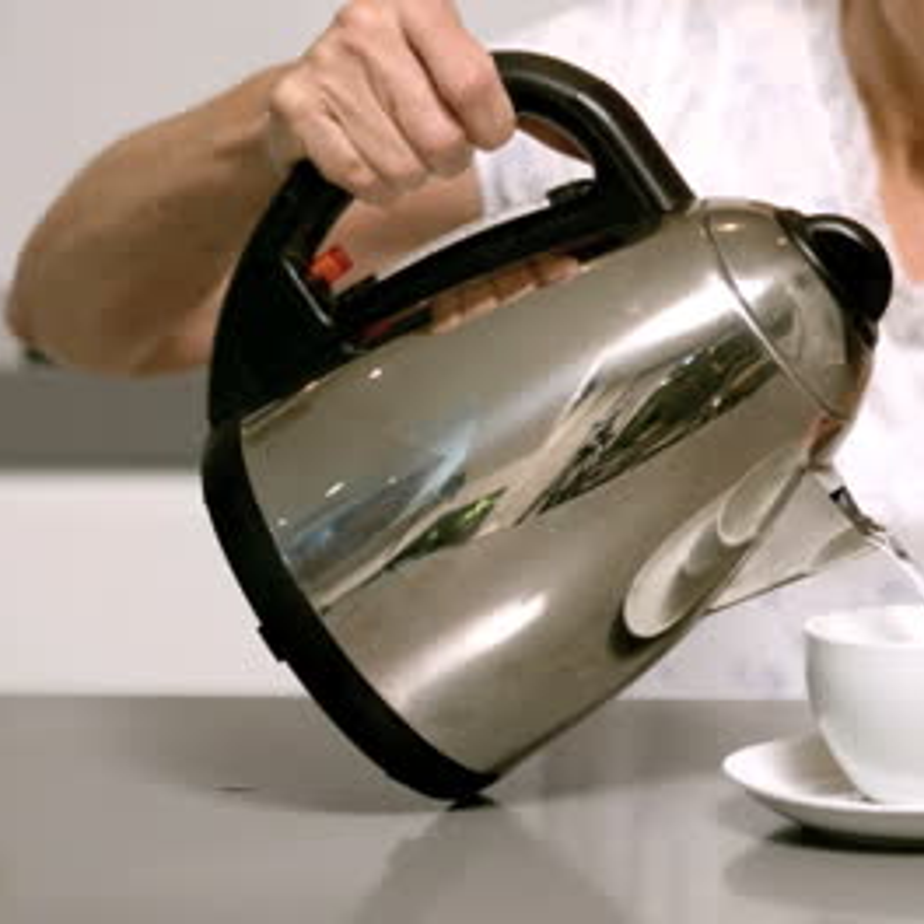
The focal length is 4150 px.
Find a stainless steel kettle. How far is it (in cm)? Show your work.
Location: (533, 446)
Endpoints: (260, 621), (862, 229)
Apparent size = √((862 - 260)² + (621 - 229)²) = 718 px
Physical size ≈ 24.8 cm
Distance = focal length × physical size / apparent size = 4150 × 24.8 / 718 = 143.3 cm
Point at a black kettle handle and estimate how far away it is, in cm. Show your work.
Location: (309, 208)
Endpoints: (215, 348), (649, 131)
Apparent size = √((649 - 215)² + (348 - 131)²) = 485 px
Physical size ≈ 17.0 cm
Distance = focal length × physical size / apparent size = 4150 × 17.0 / 485 = 145.5 cm
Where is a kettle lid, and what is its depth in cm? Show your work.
Location: (845, 264)
Endpoints: (789, 211), (883, 313)
Apparent size = √((883 - 789)² + (313 - 211)²) = 139 px
Physical size ≈ 4.8 cm
Distance = focal length × physical size / apparent size = 4150 × 4.8 / 139 = 143.3 cm
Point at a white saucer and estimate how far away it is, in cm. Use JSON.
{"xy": [922, 824], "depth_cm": 141.2}
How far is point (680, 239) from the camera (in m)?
1.428
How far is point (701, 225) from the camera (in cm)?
143.0
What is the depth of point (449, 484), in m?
1.423
